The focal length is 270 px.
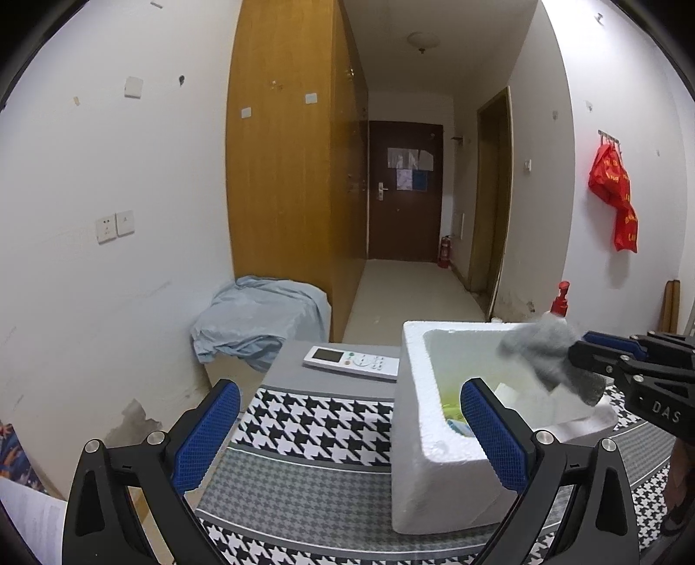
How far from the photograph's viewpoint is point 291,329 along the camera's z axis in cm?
108.2

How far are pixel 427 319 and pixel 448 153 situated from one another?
2508 mm

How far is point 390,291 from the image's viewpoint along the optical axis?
2.778 meters

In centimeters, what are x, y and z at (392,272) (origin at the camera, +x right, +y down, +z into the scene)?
(53.9, -38.4, 335.5)

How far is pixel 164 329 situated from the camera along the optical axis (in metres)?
0.907

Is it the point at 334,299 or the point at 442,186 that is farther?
the point at 442,186

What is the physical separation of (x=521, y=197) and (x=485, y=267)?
1169 millimetres

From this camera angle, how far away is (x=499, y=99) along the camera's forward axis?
58.21 inches

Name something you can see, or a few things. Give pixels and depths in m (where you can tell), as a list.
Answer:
- counter (295, 360): 0.480 m
- houndstooth mat (313, 417): 0.355 m
- box (434, 469): 0.127 m
- remote control (352, 361): 0.454 m
- cloth (542, 352)

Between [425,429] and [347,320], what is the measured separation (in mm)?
2038

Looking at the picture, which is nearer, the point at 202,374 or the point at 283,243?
the point at 202,374

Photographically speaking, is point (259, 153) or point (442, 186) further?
point (442, 186)

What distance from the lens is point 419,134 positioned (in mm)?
3089

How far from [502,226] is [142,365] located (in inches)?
103.40

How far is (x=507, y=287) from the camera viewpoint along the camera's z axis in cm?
181.5

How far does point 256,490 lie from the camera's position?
23.9 cm

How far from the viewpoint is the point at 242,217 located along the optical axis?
1.325 meters

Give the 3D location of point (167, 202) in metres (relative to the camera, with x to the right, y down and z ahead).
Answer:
(-0.738, -0.406, 0.841)
